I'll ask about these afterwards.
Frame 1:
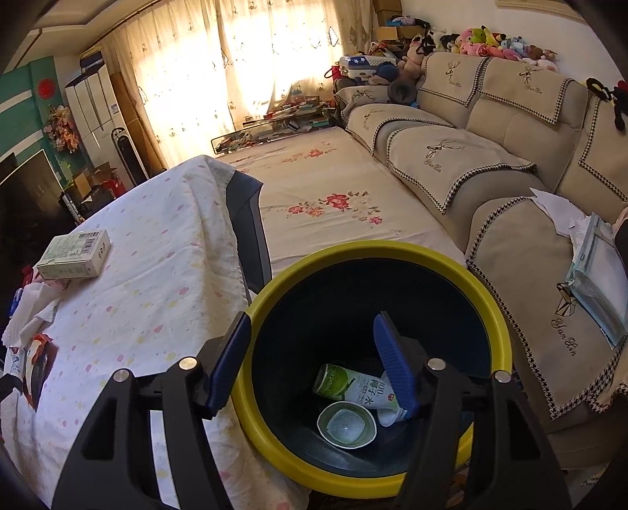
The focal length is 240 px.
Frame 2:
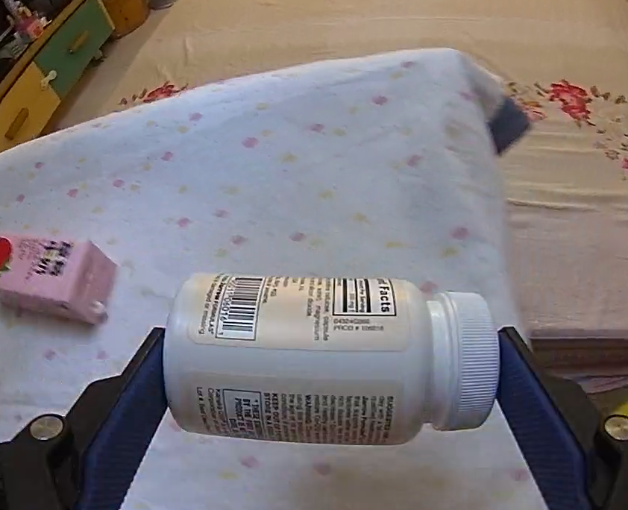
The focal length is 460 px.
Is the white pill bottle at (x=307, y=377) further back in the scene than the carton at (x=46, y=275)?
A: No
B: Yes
A
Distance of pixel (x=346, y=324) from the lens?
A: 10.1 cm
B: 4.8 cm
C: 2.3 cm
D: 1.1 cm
A
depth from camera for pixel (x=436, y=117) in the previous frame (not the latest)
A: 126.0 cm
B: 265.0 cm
A
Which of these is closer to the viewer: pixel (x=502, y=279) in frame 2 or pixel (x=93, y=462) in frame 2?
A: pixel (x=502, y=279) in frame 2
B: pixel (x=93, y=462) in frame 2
B
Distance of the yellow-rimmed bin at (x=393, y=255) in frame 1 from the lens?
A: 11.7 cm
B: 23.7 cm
B
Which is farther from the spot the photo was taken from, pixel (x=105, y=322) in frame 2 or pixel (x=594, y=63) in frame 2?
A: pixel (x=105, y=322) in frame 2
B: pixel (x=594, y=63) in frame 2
B
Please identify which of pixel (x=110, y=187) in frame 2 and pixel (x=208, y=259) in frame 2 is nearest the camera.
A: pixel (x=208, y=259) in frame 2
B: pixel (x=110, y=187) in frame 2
A
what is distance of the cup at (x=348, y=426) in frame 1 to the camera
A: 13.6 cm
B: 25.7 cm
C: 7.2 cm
B
